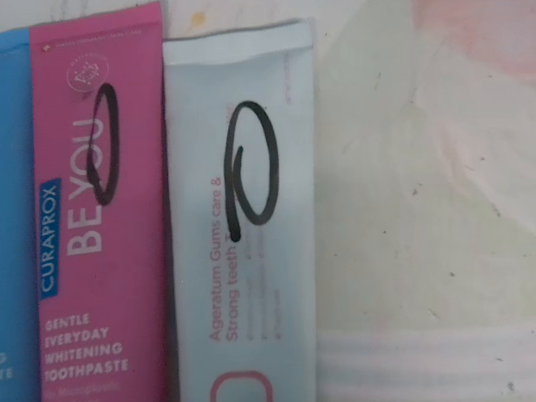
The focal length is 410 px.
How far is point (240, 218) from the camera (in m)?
0.099
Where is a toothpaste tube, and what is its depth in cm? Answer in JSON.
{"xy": [95, 56], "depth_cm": 12.5}
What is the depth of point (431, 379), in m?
0.115
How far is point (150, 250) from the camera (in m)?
0.113
